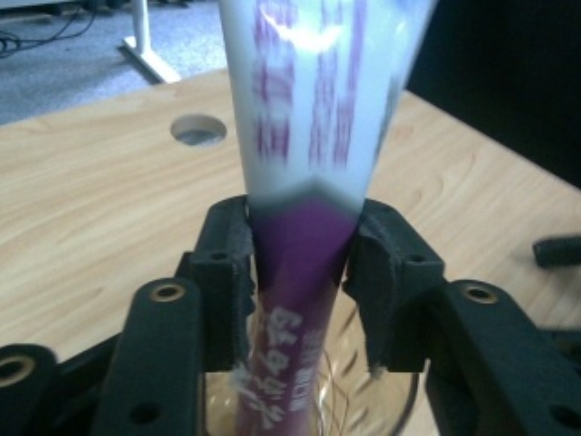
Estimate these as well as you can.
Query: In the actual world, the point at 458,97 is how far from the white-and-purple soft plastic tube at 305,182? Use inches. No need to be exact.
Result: It comes to 49 inches.
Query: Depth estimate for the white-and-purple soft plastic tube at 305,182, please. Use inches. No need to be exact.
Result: Close to 3 inches.
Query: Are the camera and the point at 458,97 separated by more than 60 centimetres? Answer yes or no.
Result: yes
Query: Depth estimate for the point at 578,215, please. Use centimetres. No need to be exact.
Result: 36 centimetres or so.
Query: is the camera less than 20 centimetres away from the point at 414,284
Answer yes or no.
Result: yes
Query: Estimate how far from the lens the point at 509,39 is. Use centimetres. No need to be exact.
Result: The depth is 102 centimetres.
